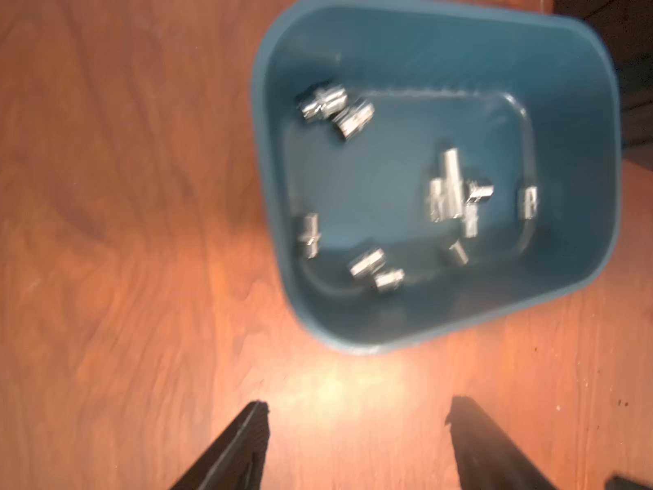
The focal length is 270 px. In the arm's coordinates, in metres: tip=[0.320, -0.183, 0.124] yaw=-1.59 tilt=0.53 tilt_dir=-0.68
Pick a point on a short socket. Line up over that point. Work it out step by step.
Short socket: at (353, 118)
Spot straight below the gripper: (331, 348)
Gap right in the image ~ 0.028 m
Gap up in the image ~ 0.129 m
Image right, in the arm's axes = (cos(yaw), sin(yaw)) = (cos(-1.59), sin(-1.59)) = (-0.019, -1.000)
Image up, in the arm's axes = (-sin(yaw), cos(yaw)) = (1.000, -0.019)
Move = gap right * image right + gap up * image up = 0.028 * (-0.019, -1.000) + 0.129 * (1.000, -0.019) = (0.128, -0.030) m
Target = tip + move = (0.320, -0.183) + (0.128, -0.030) = (0.448, -0.213) m
Distance to move = sqrt(0.128**2 + (-0.030)**2) = 0.131 m
Already lined up (within 0.02 m)? 0.131 >= 0.02, so no
